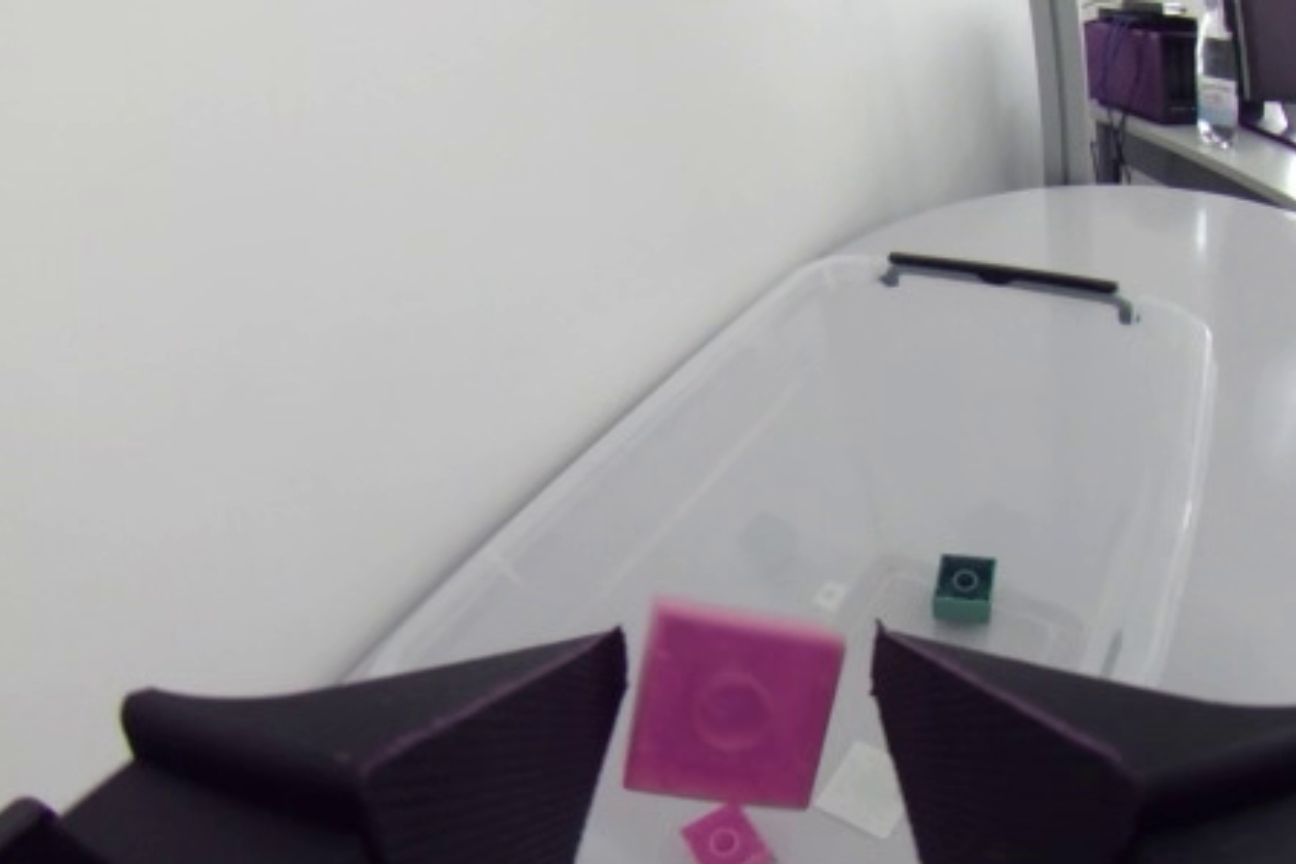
the pink-red brick @ (726, 720) width: 3.0 cm.
nearer to lens (the teal brick @ (966, 590) / the pink-red brick @ (726, 720)): The pink-red brick.
